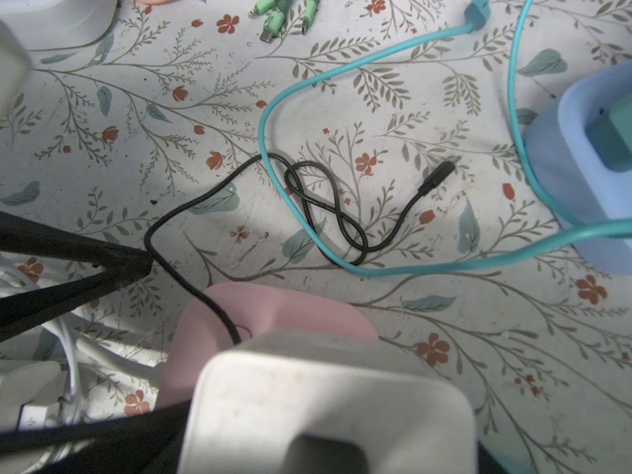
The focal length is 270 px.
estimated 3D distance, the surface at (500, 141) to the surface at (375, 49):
10.0 cm.
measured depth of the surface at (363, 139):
16.7 cm.
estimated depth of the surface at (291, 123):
17.4 cm.
